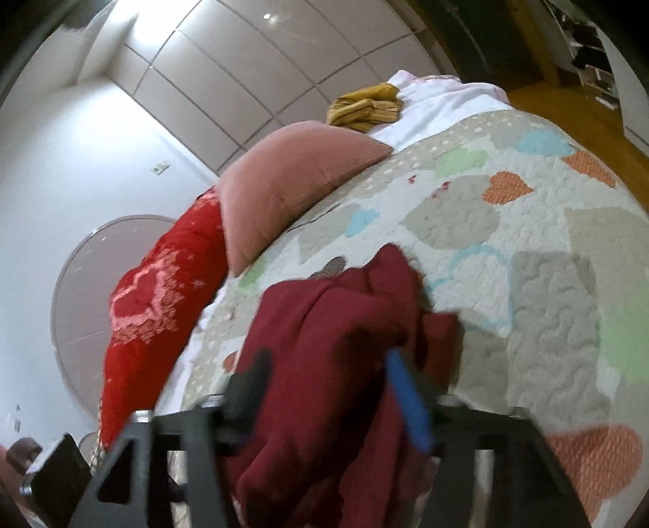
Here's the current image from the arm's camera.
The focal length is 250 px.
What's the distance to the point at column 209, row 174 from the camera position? Approx. 204.4 centimeters
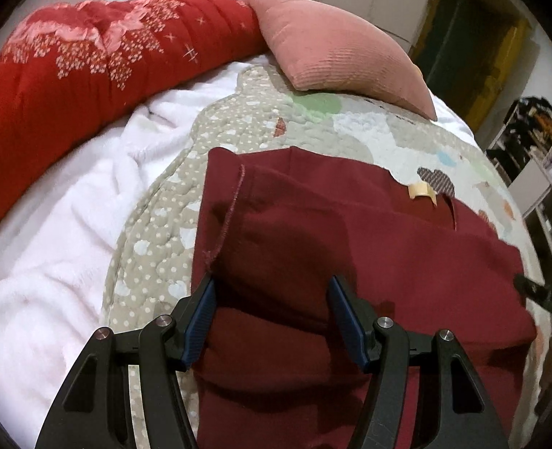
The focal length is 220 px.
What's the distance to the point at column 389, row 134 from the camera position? Approx. 28.8 centimeters
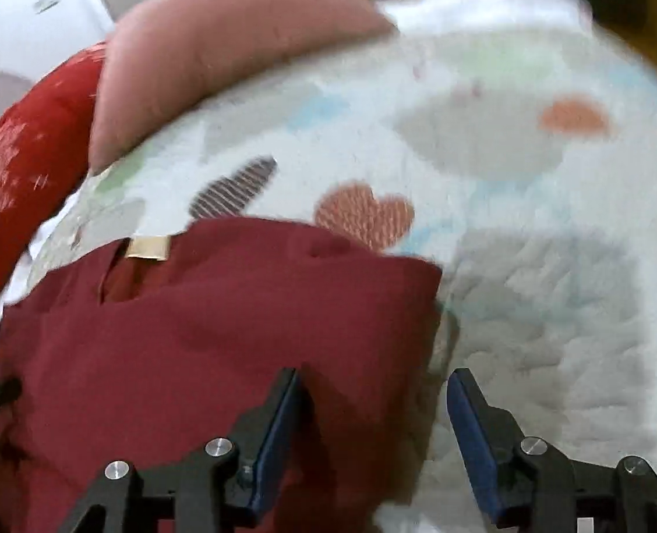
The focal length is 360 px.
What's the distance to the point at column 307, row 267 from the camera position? Approx. 15.6 centimeters
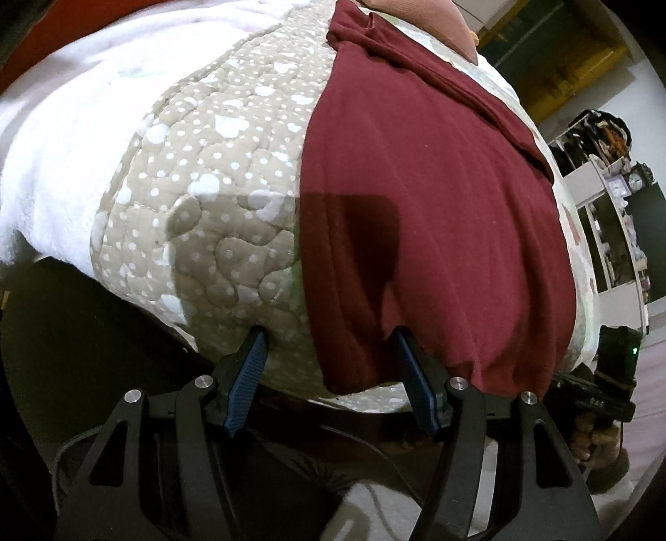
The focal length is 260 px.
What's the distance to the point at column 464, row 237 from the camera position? Approx. 14.1 centimeters
